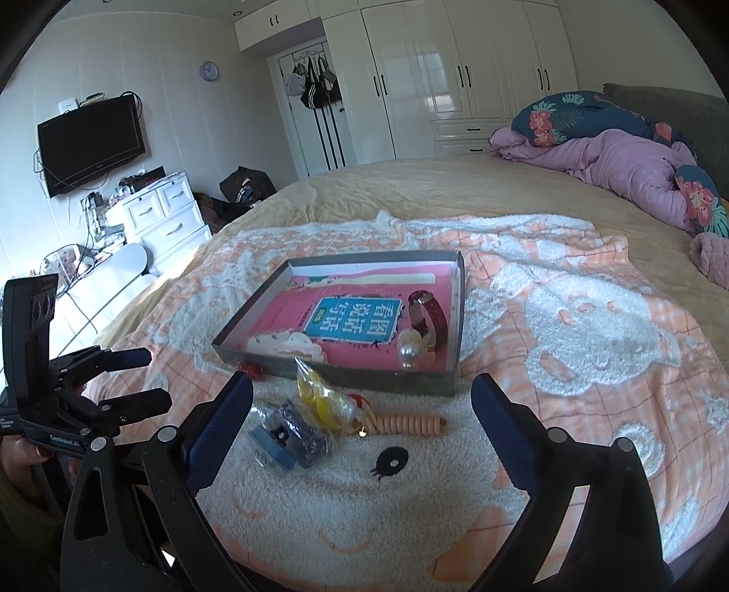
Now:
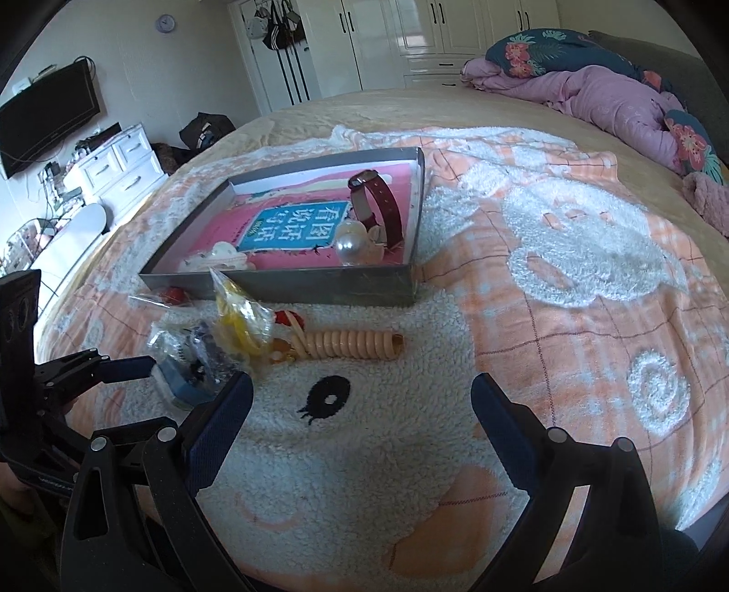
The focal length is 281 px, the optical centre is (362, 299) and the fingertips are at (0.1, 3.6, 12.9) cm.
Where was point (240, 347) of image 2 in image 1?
[322, 423]
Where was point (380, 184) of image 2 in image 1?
[435, 305]
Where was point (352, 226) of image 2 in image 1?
[411, 335]
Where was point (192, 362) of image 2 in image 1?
[275, 429]
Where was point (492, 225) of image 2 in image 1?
[516, 327]
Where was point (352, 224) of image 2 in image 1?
[410, 332]
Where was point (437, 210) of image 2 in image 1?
[473, 313]
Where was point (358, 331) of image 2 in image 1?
[415, 416]
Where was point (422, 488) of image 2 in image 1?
[457, 520]
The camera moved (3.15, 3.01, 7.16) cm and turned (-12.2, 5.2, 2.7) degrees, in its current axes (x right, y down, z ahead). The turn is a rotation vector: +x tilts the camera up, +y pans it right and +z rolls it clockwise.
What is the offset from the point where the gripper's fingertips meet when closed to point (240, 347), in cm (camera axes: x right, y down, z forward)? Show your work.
In image 1: (322, 423)
Lens distortion: too large to triangulate
Depth ~ 18.0 cm
Right of the camera ~ -8.5 cm
Down from the camera ~ 3.3 cm
Offset = (right, down, depth) - fingertips = (-8.5, 3.3, 18.0) - (0.1, 3.6, 12.9) = (-8.6, -0.3, 5.1) cm
Between the fingers? no
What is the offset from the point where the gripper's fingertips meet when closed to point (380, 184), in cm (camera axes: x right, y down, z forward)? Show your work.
In image 1: (435, 305)
Lens distortion: too large to triangulate
Depth ~ 19.0 cm
Right of the camera ~ 1.3 cm
Down from the camera ~ -8.3 cm
Offset = (right, down, depth) - fingertips = (1.3, -8.3, 19.0) - (0.1, 3.6, 12.9) = (1.2, -11.9, 6.1) cm
Between the fingers? no
